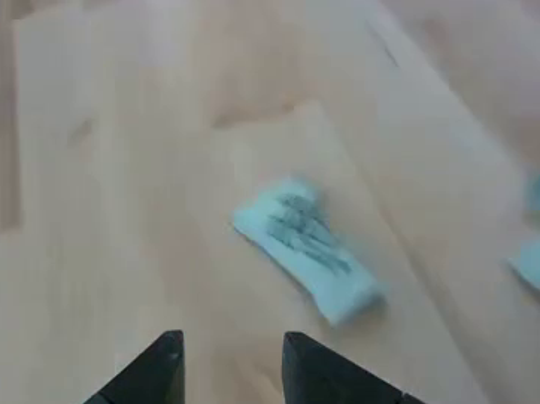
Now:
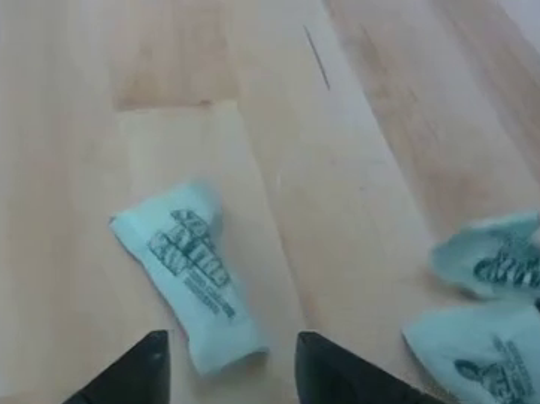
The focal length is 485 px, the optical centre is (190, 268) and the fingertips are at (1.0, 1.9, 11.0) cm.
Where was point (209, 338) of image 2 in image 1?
[332, 293]
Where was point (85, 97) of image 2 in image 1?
[187, 126]
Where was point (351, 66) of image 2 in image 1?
[416, 45]
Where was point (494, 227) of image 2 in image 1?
out of view
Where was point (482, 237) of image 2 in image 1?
out of view
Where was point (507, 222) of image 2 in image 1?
out of view
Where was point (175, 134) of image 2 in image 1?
[268, 139]
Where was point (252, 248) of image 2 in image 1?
[356, 213]
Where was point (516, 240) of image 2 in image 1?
out of view
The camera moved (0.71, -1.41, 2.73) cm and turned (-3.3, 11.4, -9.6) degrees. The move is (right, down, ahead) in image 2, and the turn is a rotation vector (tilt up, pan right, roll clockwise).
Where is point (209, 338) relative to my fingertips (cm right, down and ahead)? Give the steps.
Match in image 1: (332, 293)
Lens distortion: small
Without the rotation = (332, 293) rotated by (3.3, -11.4, 9.6) degrees = (228, 279)
Disparity in y = 279 - 338 = -59 px
Pixels from centre = 279 - 268 = 11 px
Depth = (focal length * move down - pixels from centre * move ahead) / disparity = (485 * (-1.41) - 11 * 2.73) / (-59) = (-683.85 - 30.03) / (-59) = -713.88 / (-59) = 12.1 cm
Right of the camera = (x - centre x) * depth / focal length = (209 - 190) * 12.1 / 485 = 0.5 cm
Down from the camera = (y - centre y) * depth / focal length = (338 - 268) * 12.1 / 485 = 1.7 cm
Offset = (right, down, depth) - fingertips = (0.5, 1.7, 12.1) - (1.0, 1.9, 11.0) = (-0.5, -0.2, 1.1) cm
Between the fingers? maybe
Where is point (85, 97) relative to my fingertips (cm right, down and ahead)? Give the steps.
Match in image 1: (187, 126)
Lens distortion: small
Without the rotation = (187, 126) rotated by (3.3, -11.4, 9.6) degrees = (116, 86)
Disparity in x = 116 - 85 = 31 px
Pixels from centre = 116 - 190 = -74 px
Depth = (focal length * move right - pixels from centre * move ahead) / disparity = (485 * 0.71 - (-74) * 2.73) / 31 = (344.35 - (-202.02)) / 31 = 546.37 / 31 = 17.6 cm
Right of the camera = (x - centre x) * depth / focal length = (85 - 190) * 17.6 / 485 = -3.8 cm
Down from the camera = (y - centre y) * depth / focal length = (97 - 268) * 17.6 / 485 = -6.2 cm
Offset = (right, down, depth) - fingertips = (-3.8, -6.2, 17.6) - (1.0, 1.9, 11.0) = (-4.8, -8.1, 6.6) cm
Between the fingers? no
